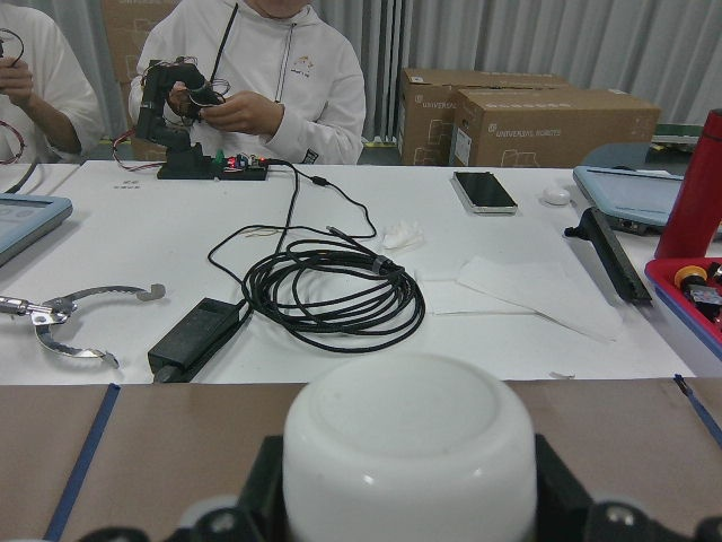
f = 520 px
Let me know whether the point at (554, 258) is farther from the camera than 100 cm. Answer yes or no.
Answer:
no
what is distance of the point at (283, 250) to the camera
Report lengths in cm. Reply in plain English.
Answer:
In this image, the depth of the point at (283, 250) is roughly 77.9 cm.
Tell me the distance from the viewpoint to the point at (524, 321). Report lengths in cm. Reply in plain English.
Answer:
The camera sees the point at (524, 321) at a depth of 65.1 cm.
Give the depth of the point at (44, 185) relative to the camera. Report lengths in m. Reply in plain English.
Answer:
Looking through the camera, the point at (44, 185) is about 0.924 m away.
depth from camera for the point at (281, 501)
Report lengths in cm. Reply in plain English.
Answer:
The distance between the lens and the point at (281, 501) is 13.5 cm.
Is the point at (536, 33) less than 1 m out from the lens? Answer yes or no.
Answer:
no
